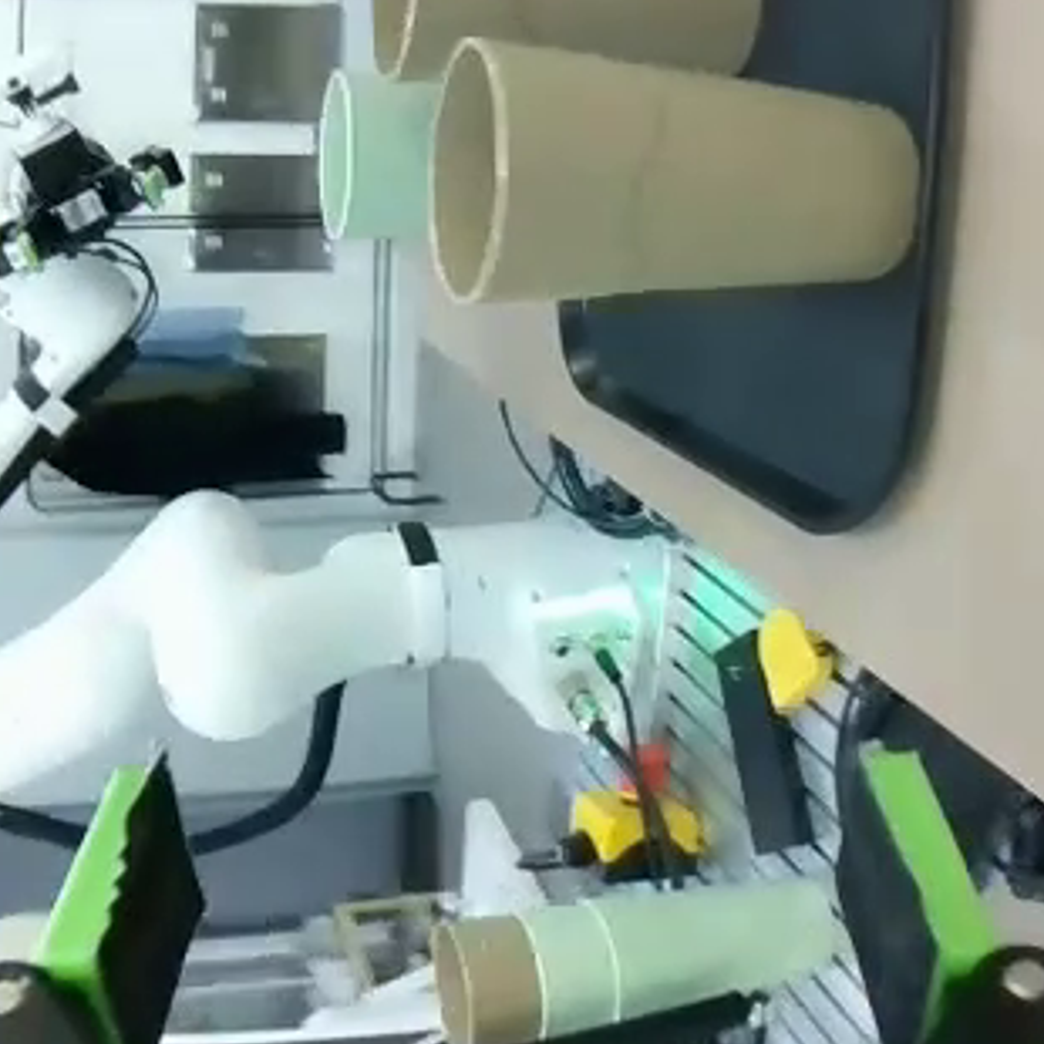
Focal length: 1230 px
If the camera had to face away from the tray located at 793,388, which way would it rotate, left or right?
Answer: Left.
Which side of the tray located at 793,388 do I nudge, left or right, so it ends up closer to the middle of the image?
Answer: Right.
